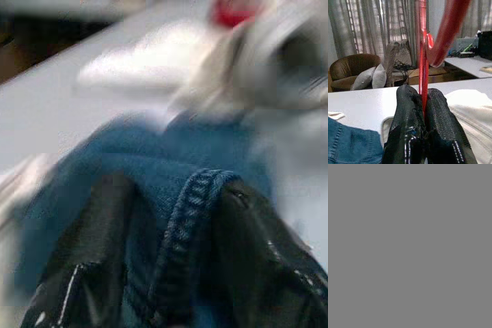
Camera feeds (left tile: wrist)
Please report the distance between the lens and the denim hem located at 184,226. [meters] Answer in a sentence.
Relative to the camera, the denim hem located at 184,226 sits at a depth of 0.084 m.
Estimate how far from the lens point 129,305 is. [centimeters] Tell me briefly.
Point 129,305 lies at roughly 9.3 cm from the camera.
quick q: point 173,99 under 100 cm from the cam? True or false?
True.
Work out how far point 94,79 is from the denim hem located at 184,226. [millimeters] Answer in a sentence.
A straight line from point 94,79 to the denim hem located at 184,226 would be 484 mm long.
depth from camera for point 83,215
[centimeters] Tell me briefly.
The depth of point 83,215 is 7.1 cm.
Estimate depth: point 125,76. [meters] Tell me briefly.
Measured from the camera, point 125,76 is 0.504 m away.
